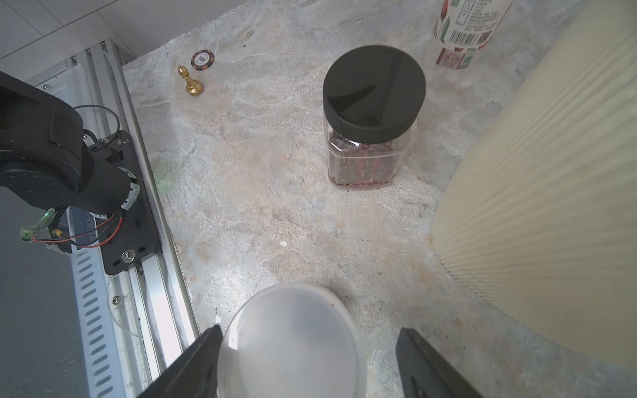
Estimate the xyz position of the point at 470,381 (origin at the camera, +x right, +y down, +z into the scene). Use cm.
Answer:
(15.9, 15.5, 21.8)

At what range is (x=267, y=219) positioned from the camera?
29.2 cm

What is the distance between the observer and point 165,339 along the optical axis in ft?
0.85

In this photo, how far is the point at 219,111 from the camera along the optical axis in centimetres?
35.6

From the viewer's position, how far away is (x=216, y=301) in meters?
0.27

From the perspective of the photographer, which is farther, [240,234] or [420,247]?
[240,234]

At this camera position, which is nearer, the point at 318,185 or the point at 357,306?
the point at 357,306

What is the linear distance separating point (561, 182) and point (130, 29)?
634mm

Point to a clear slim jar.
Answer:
(292,344)

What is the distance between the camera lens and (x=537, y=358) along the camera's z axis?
0.22m

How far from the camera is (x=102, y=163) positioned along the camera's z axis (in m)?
0.27

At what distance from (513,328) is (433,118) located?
249 millimetres

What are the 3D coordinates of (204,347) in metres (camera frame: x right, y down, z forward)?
(-0.036, 0.044, 0.078)

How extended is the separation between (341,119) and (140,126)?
0.36m

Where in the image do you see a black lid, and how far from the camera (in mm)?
(372, 92), 192 mm

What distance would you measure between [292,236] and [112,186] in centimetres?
23.4

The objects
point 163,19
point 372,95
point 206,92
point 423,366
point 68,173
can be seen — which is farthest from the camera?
point 163,19

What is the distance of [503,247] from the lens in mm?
152

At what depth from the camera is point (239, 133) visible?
0.34 metres
